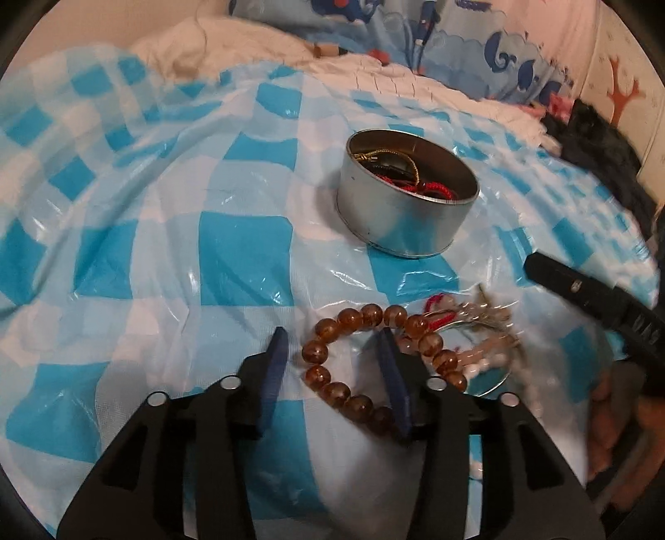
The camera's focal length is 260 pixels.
the surface at (434,325) range from camera (inches):
5
depth order the surface at (144,238) vs the surface at (262,384) - farther:
surface at (144,238)
distance between the surface at (144,238) and the surface at (307,325) (inches):
5
farther target (the surface at (179,398), the surface at (307,325)):
surface at (307,325)
farthest of the surface at (334,460) and the surface at (144,316):
surface at (144,316)
the surface at (179,398) distance from the surface at (144,316) (inches):
3
estimated 3D distance, the surface at (262,384) to the surface at (434,325) (inches):
4
